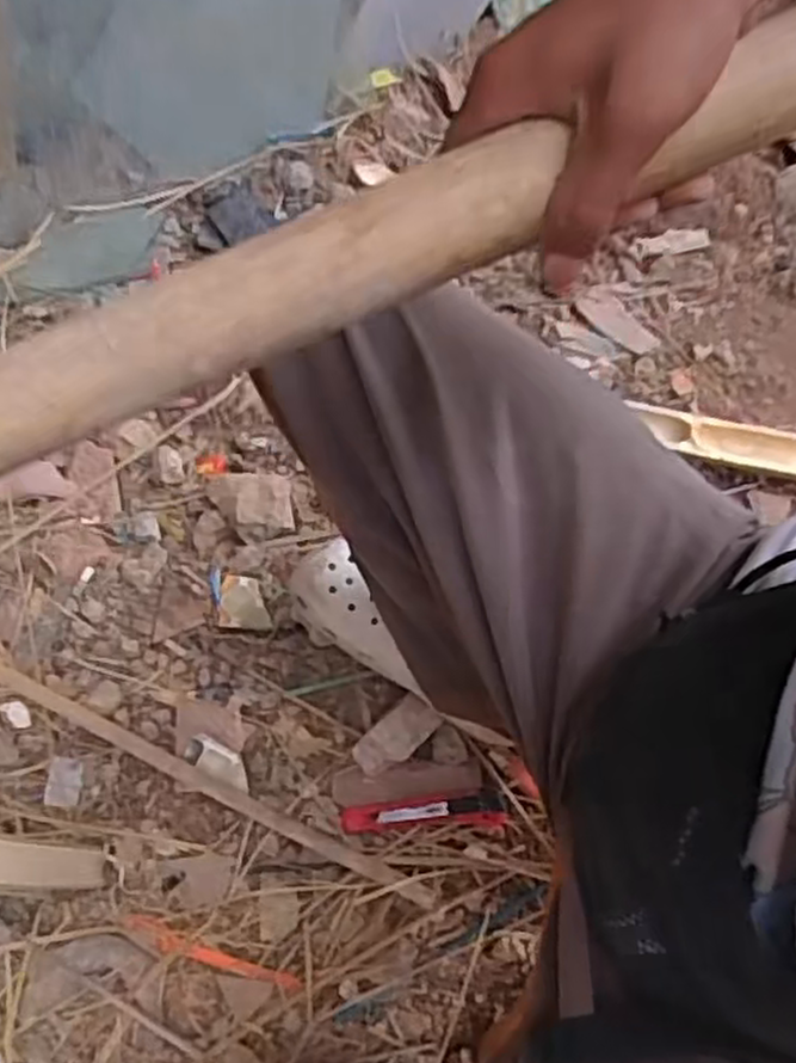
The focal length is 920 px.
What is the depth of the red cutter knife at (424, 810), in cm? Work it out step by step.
Edge pixels: (340, 817), (507, 806)
Actual size across the line of sight ≈ 14.9 cm
Apparent size = √((507 - 340)² + (817 - 806)²) = 167 px
Distance = focal length · actual size / apparent size = 920 · 14.9 / 167 = 82.1 cm
